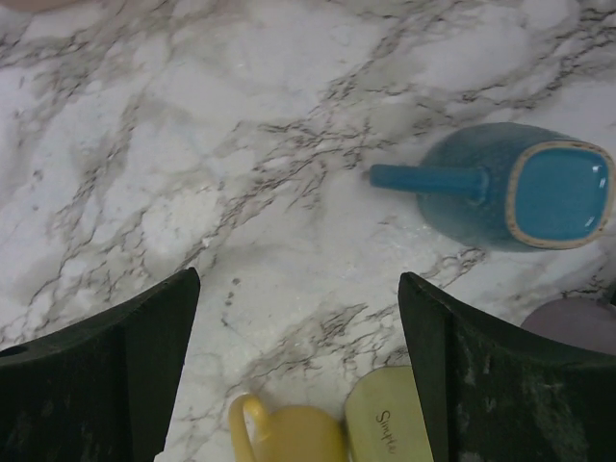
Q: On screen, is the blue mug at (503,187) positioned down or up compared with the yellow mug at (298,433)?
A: Up.
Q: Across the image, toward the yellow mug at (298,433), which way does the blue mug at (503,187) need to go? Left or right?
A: Left.
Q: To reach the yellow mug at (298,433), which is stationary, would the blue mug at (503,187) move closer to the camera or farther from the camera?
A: Farther.
